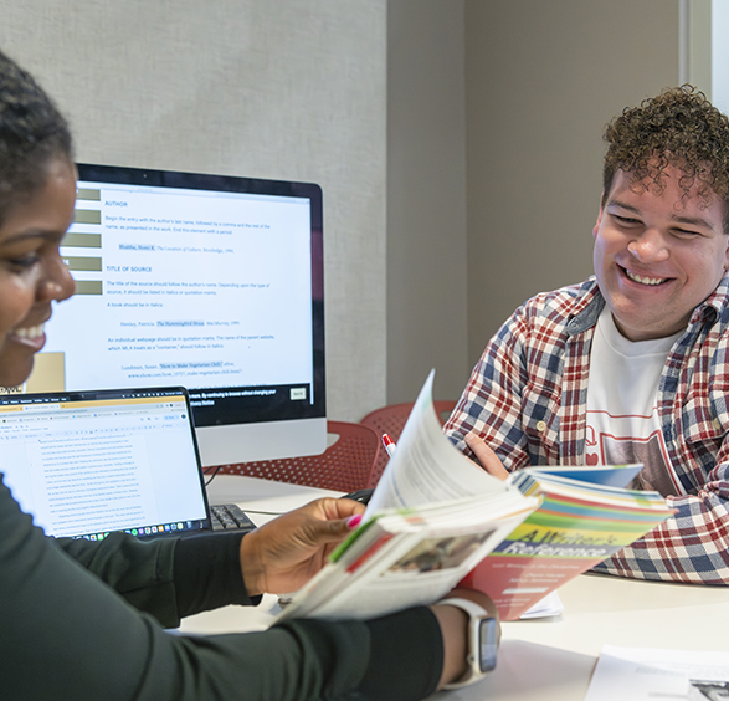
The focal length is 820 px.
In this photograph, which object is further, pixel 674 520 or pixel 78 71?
pixel 78 71

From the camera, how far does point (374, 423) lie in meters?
2.60

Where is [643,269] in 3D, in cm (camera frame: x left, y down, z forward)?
(-47, -14, 137)

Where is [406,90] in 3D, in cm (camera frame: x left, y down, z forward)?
(-17, -104, 330)

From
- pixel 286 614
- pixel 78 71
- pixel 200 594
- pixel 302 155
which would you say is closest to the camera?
pixel 286 614

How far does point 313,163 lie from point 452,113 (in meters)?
0.90

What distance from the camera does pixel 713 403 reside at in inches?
51.8

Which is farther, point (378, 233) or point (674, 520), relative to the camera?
point (378, 233)

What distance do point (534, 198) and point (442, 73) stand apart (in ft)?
2.26

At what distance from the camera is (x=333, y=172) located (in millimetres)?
2852

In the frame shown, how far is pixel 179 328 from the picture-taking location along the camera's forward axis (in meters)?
1.44

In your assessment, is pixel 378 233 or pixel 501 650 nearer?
pixel 501 650

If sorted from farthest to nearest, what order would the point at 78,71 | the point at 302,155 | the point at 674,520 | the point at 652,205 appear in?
the point at 302,155 > the point at 78,71 > the point at 652,205 > the point at 674,520

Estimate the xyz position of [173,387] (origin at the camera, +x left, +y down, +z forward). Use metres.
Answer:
(0.30, 0.06, 1.31)

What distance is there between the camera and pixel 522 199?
3.22 metres

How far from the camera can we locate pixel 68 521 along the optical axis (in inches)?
45.2

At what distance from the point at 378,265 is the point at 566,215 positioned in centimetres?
73

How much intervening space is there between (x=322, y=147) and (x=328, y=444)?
1031mm

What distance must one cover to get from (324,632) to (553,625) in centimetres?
41

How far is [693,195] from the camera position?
1310mm

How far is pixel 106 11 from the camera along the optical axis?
2392 mm

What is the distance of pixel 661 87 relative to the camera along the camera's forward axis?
269 cm

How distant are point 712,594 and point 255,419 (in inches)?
31.8
